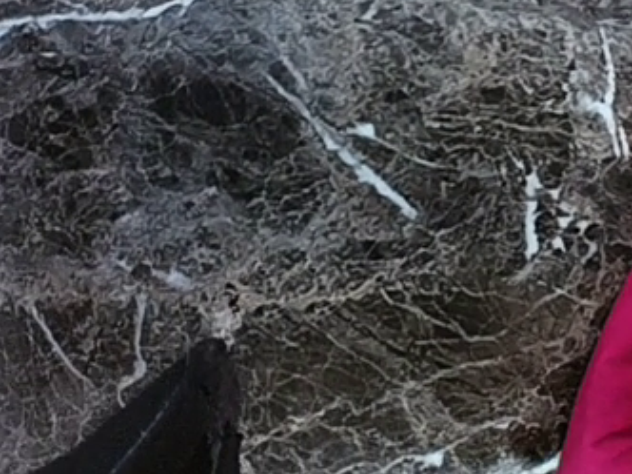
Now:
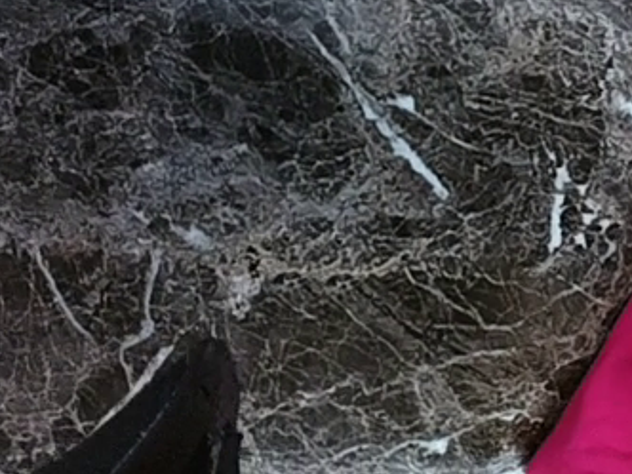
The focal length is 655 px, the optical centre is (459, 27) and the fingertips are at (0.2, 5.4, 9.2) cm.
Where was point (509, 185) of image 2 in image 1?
[478, 198]
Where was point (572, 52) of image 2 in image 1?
[531, 59]
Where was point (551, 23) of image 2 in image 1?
[506, 34]
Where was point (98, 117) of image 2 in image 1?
[75, 176]
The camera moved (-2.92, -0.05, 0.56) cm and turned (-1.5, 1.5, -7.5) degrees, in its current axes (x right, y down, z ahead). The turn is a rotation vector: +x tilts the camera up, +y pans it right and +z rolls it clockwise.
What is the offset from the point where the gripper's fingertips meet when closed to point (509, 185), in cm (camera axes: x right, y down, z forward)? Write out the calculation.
In image 1: (478, 198)
Lens distortion: small
Corrected for the turn = (478, 198) rotated by (1.5, -1.5, 7.5) degrees = (440, 180)
Parallax in x = 440 - 509 = -69 px
Pixels from centre = 440 - 459 = -19 px
Depth = (focal length * move right - pixels from centre * move ahead) / parallax = (655 * (-2.92) - (-19) * 0.56) / (-69) = (-1912.6 - (-10.64)) / (-69) = -1901.96 / (-69) = 27.6 cm
Right of the camera ≈ 2.1 cm
Down from the camera ≈ 6.8 cm
Offset = (right, down, depth) - fingertips = (2.1, 6.8, 27.6) - (0.2, 5.4, 9.2) = (1.9, 1.4, 18.4) cm
If I closed now, would that point be between the fingertips? no
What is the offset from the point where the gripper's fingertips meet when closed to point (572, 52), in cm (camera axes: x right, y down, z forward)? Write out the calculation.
In image 1: (531, 59)
Lens distortion: small
Corrected for the turn = (531, 59) rotated by (1.5, -1.5, 7.5) degrees = (510, 50)
Parallax in x = 510 - 572 = -62 px
Pixels from centre = 510 - 459 = 51 px
Depth = (focal length * move right - pixels from centre * move ahead) / parallax = (655 * (-2.92) - 51 * 0.56) / (-62) = (-1912.6 - 28.56) / (-62) = -1941.16 / (-62) = 31.3 cm
Right of the camera = (x - centre x) * depth / focal length = (572 - 459) * 31.3 / 655 = 5.4 cm
Down from the camera = (y - centre y) * depth / focal length = (52 - 27) * 31.3 / 655 = 1.2 cm
Offset = (right, down, depth) - fingertips = (5.4, 1.2, 31.3) - (0.2, 5.4, 9.2) = (5.2, -4.2, 22.1) cm
If I closed now, would that point be between the fingertips? no
